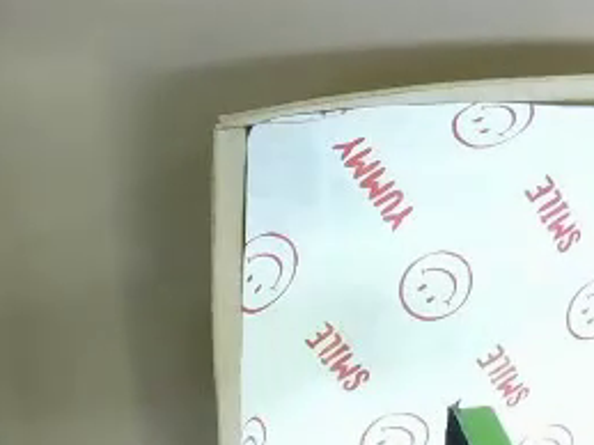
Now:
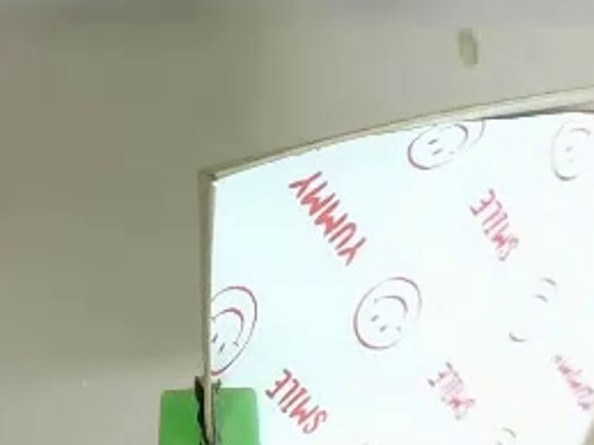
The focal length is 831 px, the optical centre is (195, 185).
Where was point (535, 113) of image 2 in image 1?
moved
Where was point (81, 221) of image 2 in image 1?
out of view
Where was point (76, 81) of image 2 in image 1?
out of view
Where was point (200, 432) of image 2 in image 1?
on the gripper
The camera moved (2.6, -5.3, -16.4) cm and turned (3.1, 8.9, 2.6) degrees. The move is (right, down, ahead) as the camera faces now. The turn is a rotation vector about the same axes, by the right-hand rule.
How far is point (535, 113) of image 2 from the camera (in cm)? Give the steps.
In image 1: it moved, so can't triangulate
Estimated depth ≈ 15.1 cm
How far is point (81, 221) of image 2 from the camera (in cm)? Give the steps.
In image 1: out of view, so can't triangulate
Estimated depth ≈ 32.7 cm
